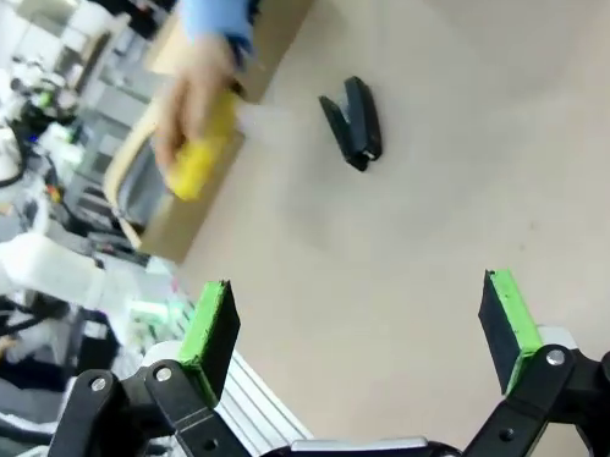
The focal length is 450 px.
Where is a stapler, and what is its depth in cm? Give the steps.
Pixel: (353, 121)
Endpoints: (333, 134), (376, 115)
Apparent size = √((376 − 333)² + (134 − 115)²) = 47 px
Actual size ≈ 5.5 cm
Depth = focal length × actual size / apparent size = 450 × 5.5 / 47 = 52.7 cm
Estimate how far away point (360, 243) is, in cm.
46.9
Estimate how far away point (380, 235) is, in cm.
45.5
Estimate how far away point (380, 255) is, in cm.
44.5
